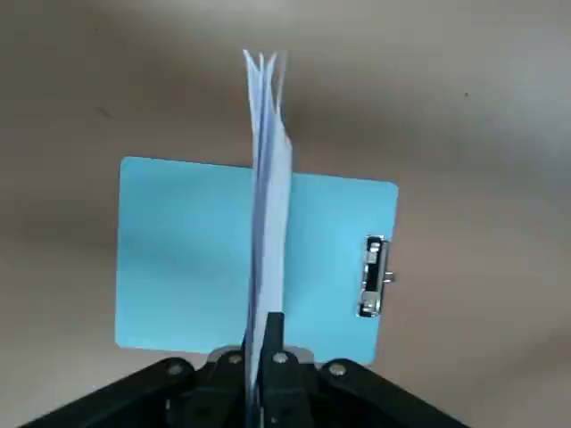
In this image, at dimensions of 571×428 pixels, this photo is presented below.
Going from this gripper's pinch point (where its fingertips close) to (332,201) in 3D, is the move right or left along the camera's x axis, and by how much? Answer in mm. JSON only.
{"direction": "right", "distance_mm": 59}

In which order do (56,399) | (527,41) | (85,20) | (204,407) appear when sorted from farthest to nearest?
(56,399) → (527,41) → (85,20) → (204,407)

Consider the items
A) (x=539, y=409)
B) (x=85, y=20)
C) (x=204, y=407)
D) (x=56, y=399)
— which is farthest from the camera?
(x=539, y=409)

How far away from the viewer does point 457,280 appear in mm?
414

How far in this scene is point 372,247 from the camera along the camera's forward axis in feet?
1.315

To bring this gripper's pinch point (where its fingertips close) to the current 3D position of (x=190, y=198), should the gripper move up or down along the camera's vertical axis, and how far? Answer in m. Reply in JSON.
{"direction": "up", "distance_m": 0.074}

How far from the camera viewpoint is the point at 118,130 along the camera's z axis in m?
0.372

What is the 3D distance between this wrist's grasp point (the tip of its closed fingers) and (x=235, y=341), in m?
0.276

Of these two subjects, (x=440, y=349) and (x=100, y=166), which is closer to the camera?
(x=100, y=166)

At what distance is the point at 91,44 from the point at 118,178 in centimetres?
14.2

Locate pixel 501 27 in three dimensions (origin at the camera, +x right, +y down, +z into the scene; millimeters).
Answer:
(236, -211, 377)

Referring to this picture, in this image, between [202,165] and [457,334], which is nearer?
[202,165]

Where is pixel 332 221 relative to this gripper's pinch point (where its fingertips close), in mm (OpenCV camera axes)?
(60, -48, 239)

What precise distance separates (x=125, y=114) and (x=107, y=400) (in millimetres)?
348

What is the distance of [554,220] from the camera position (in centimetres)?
41.0

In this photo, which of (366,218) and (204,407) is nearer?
(204,407)

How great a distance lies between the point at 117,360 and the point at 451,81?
50.3cm

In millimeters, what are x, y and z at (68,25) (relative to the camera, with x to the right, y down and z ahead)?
(-227, -201, 355)

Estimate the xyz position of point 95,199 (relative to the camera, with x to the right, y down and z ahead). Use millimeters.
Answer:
(-213, -22, 381)

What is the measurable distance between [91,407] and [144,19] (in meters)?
0.387

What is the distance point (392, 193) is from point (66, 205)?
365 mm

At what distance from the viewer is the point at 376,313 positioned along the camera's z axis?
1.352 ft

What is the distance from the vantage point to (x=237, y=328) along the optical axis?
408 mm

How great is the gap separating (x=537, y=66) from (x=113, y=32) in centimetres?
46.3

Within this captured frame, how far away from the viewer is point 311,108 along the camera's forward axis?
37.9cm

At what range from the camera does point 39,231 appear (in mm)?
383

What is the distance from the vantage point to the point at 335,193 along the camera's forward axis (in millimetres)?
391
